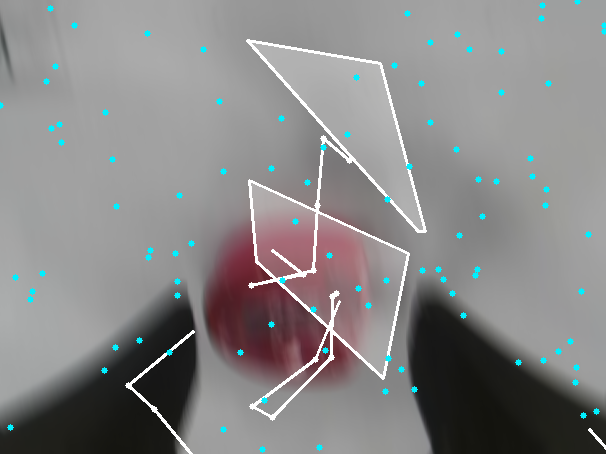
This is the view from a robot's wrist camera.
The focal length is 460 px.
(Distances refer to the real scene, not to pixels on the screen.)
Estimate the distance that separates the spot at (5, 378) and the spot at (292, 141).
~0.117 meters.
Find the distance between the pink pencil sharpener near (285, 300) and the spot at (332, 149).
~0.038 meters.
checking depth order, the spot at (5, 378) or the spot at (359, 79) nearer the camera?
The spot at (359, 79).
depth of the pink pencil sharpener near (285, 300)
~0.111 meters.
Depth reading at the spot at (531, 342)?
~0.134 meters.
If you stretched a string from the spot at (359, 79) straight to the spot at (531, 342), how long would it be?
~0.090 meters.
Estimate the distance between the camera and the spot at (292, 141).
~0.114 meters.
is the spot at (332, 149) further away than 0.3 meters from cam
No.
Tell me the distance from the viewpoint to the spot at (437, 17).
~0.103 meters.
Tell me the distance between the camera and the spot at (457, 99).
~0.109 meters.
